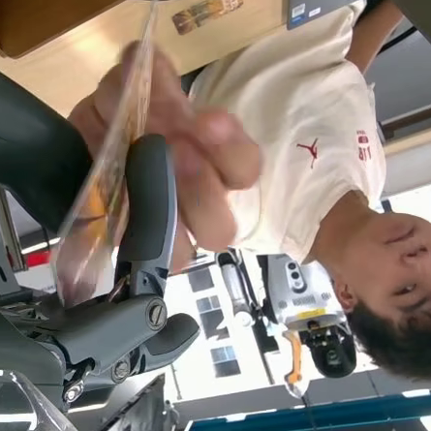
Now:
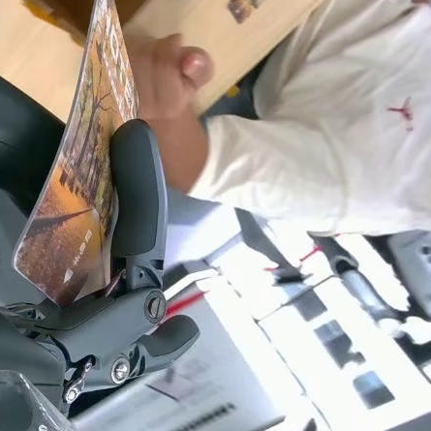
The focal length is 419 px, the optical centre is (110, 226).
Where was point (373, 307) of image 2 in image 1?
[237, 300]
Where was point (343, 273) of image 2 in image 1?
[223, 265]
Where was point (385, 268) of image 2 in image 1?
[257, 271]
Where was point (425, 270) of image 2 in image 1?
[286, 281]
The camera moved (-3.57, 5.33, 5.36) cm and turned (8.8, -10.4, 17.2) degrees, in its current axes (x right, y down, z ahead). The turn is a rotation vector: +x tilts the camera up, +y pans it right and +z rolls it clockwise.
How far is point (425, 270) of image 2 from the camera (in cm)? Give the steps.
In image 1: (286, 281)
Lens distortion: too large to triangulate
Depth ≈ 159.9 cm
